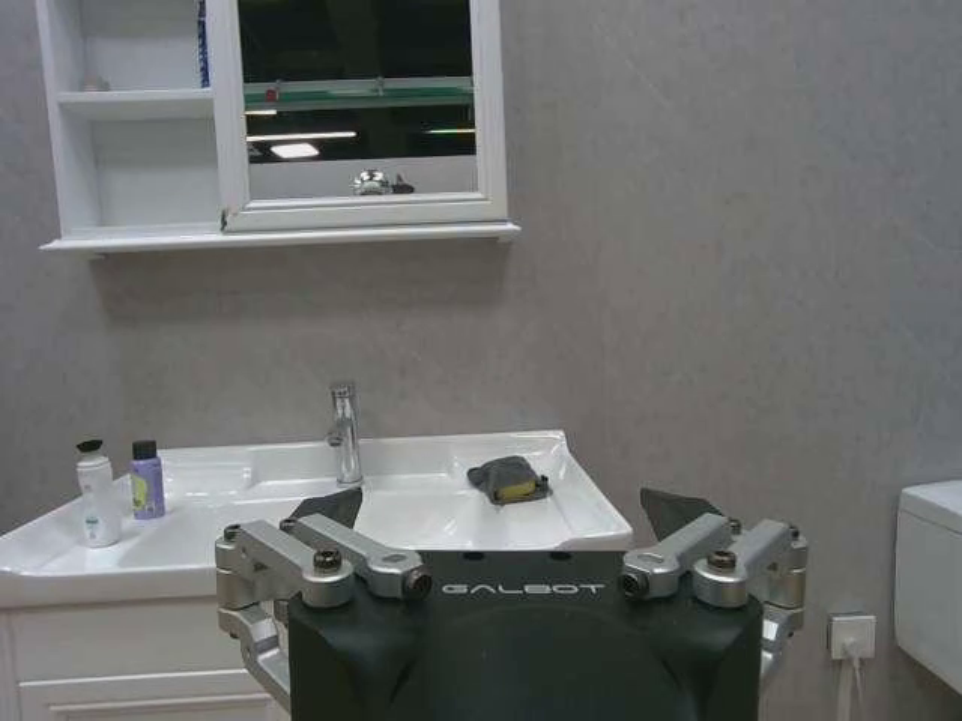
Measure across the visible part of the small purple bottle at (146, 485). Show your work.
True span ~ 11.6 cm
Edge pixels: (144, 440), (149, 518)
Span in the image = sqrt((149 - 144)**2 + (518 - 440)**2) = 78 px
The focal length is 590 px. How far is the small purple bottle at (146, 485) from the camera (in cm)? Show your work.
Depth = focal length * true span / span in the image = 590 * 11.6 / 78 = 87.7 cm
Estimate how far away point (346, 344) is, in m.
1.03
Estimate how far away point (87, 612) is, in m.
0.62
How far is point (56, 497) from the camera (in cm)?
103.9
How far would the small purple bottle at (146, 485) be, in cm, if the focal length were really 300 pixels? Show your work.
Depth = focal length * true span / span in the image = 300 * 11.6 / 78 = 44.6 cm
